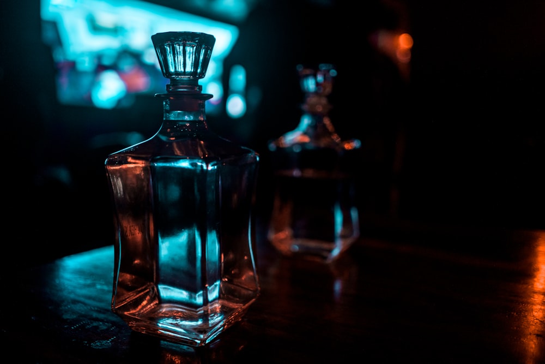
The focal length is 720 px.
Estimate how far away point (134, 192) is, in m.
0.573
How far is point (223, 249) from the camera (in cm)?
58.5
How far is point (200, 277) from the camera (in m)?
0.561
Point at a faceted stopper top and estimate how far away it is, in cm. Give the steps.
Position in the image: (183, 58)
Endpoints: (179, 31), (189, 90)
Span in the image = √((189 − 179)² + (90 − 31)²) = 60 px
Actual span ≈ 4.5 cm
Depth = focal length × actual span / span in the image = 720 × 4.5 / 60 = 54.0 cm
